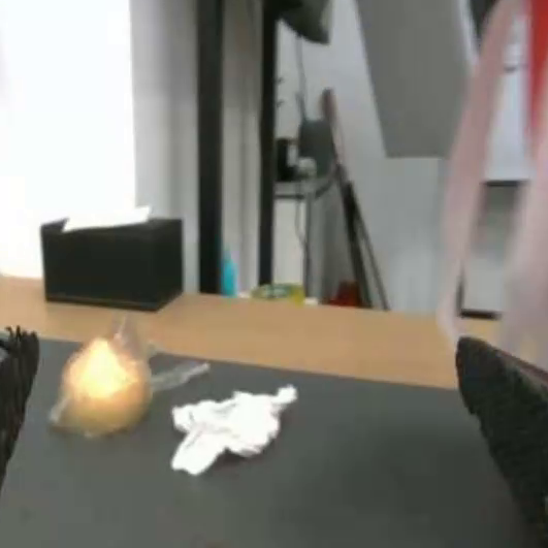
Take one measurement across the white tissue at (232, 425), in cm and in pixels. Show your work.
Actual size ≈ 4.7 cm
Opposite edges: (226, 400), (240, 455)
Size in the image = √((240 − 226)² + (455 − 400)²) = 57 px
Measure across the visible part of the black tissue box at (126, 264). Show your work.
Actual size ≈ 23.5 cm
Opposite edges: (44, 265), (183, 264)
Size in the image = √((183 − 44)² + (265 − 264)²) = 139 px
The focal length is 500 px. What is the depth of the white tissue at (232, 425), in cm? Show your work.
Depth = focal length × actual size / size in the image = 500 × 4.7 / 57 = 41.2 cm
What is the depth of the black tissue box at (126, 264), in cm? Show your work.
Depth = focal length × actual size / size in the image = 500 × 23.5 / 139 = 84.5 cm
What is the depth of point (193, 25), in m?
1.084
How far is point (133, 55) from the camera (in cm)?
88.1
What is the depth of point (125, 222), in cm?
80.2
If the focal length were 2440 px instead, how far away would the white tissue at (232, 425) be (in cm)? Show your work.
Depth = focal length × actual size / size in the image = 2440 × 4.7 / 57 = 201.2 cm
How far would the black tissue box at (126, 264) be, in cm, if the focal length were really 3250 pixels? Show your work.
Depth = focal length × actual size / size in the image = 3250 × 23.5 / 139 = 549.5 cm
